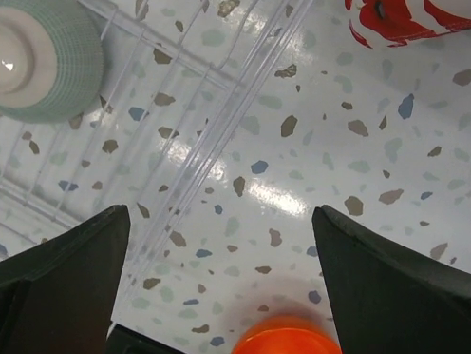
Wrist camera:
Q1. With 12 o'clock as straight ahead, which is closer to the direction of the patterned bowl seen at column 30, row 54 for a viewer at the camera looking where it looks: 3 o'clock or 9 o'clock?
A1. 9 o'clock.

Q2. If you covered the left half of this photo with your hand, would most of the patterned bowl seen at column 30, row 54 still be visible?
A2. No.

